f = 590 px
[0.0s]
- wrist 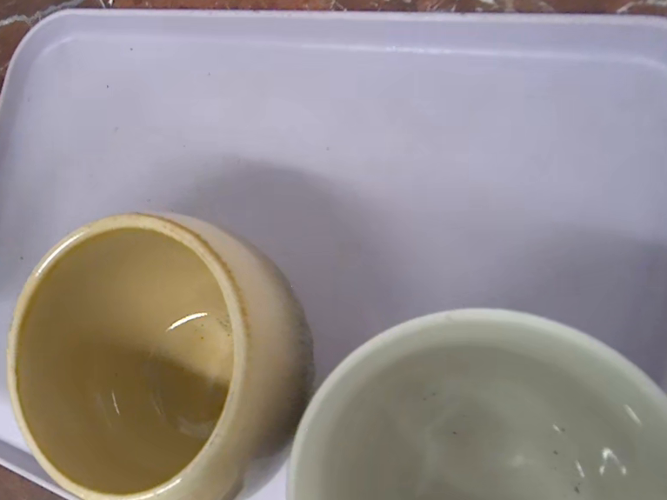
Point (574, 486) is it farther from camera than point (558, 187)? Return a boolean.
false

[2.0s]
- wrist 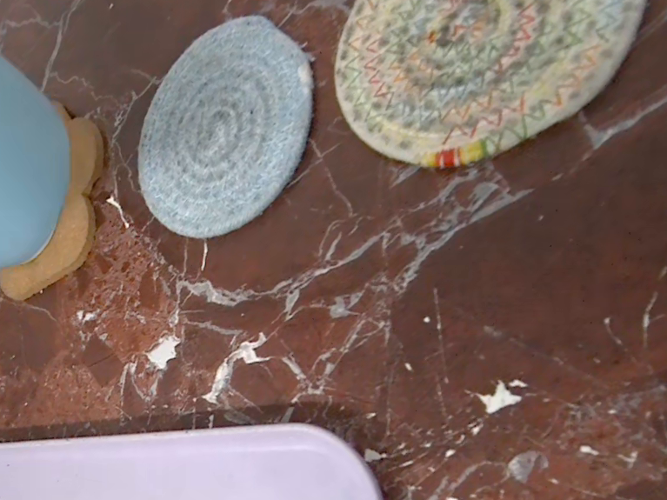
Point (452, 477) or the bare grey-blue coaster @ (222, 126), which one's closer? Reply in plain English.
Of point (452, 477) and the bare grey-blue coaster @ (222, 126), the one nearer the lens is point (452, 477).

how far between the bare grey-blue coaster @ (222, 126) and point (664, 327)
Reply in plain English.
The segment joining the bare grey-blue coaster @ (222, 126) and point (664, 327) has a length of 7.8 inches.

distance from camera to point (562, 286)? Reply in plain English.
From the viewpoint of this photo, point (562, 286) is 9.6 inches away.

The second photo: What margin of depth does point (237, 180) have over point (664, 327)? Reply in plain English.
Point (237, 180) is more remote from the camera than point (664, 327) by 2.9 inches.

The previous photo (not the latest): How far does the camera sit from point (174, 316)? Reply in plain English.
The camera is separated from point (174, 316) by 9.5 inches.

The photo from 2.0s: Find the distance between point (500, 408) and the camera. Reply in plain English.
Looking through the camera, point (500, 408) is about 9.4 inches away.

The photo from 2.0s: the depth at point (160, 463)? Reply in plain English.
Seen from the camera, point (160, 463) lies at a depth of 11.0 inches.

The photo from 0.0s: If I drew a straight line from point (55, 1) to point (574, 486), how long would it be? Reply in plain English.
From point (55, 1) to point (574, 486) it is 12.9 inches.

